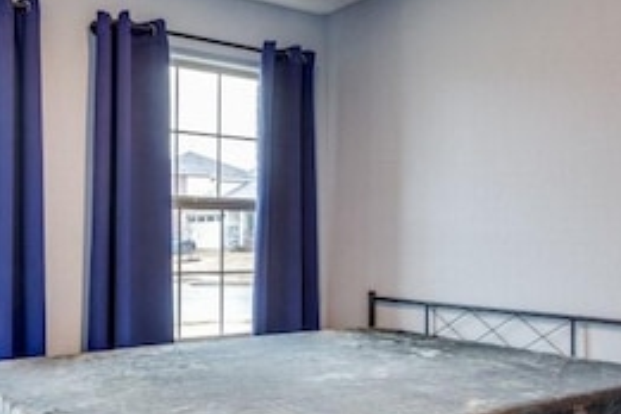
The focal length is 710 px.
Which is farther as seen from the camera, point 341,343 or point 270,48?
point 270,48

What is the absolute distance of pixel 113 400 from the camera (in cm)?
213

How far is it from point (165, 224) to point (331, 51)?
159 centimetres

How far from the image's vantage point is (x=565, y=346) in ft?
10.1

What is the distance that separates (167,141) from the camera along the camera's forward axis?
3486 mm

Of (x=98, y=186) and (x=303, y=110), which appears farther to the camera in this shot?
(x=303, y=110)

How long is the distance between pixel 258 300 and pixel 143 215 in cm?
87

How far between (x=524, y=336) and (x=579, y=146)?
86 cm

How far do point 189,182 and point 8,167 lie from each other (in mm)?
1098

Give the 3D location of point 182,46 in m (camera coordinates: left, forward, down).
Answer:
(0.68, 3.69, -0.83)

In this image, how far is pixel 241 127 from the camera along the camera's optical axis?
13.2 feet

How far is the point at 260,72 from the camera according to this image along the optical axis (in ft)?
13.1

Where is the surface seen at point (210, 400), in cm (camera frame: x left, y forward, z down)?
(32, 216, 60)

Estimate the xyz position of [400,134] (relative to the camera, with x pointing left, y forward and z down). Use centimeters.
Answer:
(-46, 386, -38)

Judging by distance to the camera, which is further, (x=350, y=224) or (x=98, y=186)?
(x=350, y=224)

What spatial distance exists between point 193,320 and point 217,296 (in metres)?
0.20

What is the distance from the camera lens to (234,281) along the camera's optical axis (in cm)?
398

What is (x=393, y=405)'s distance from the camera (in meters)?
2.11

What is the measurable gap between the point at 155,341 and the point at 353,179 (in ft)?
4.83

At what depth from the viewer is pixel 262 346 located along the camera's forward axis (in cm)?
323

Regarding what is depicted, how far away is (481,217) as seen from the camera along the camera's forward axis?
3.43 meters
